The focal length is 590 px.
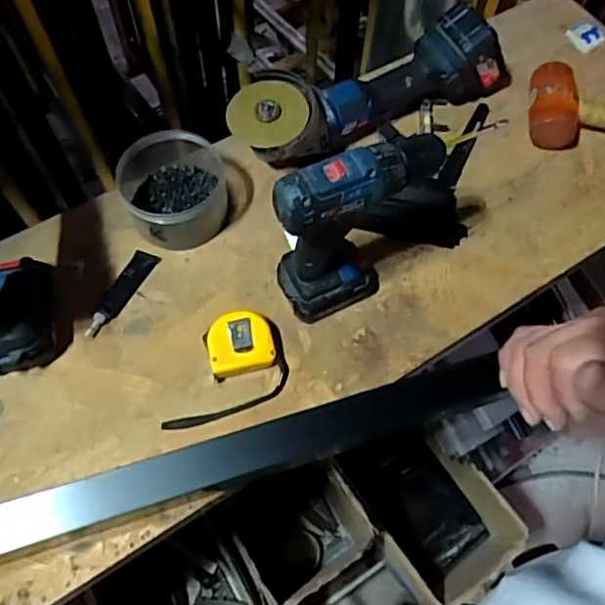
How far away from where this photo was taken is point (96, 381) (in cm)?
61.4

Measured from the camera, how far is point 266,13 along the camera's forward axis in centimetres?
177.4

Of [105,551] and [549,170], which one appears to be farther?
[549,170]

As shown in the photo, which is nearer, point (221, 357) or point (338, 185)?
point (338, 185)

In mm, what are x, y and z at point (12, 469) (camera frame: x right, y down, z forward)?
(-274, 156, 578)

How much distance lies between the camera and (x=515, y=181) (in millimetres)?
708

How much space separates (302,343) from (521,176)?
0.342m

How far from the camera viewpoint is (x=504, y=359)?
0.434 m

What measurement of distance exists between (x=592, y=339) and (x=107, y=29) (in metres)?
2.004

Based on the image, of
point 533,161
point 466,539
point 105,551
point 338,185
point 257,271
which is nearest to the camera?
point 338,185

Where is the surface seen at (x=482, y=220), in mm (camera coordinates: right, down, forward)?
(216, -99, 700)

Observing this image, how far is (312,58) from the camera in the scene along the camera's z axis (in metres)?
1.712

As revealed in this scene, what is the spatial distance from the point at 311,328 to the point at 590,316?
0.315 m

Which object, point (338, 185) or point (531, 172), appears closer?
point (338, 185)

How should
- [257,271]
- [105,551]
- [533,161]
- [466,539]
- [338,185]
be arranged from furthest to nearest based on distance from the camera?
[466,539] → [533,161] → [257,271] → [105,551] → [338,185]

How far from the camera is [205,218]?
2.091ft

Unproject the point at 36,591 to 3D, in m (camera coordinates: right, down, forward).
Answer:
(-0.230, 0.249, 0.539)

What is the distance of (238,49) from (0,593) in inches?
30.08

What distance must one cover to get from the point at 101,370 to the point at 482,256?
0.440 metres

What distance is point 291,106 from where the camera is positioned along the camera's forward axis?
649mm

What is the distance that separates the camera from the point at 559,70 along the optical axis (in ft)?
2.396

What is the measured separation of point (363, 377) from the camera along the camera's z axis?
0.618m

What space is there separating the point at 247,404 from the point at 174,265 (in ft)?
0.593
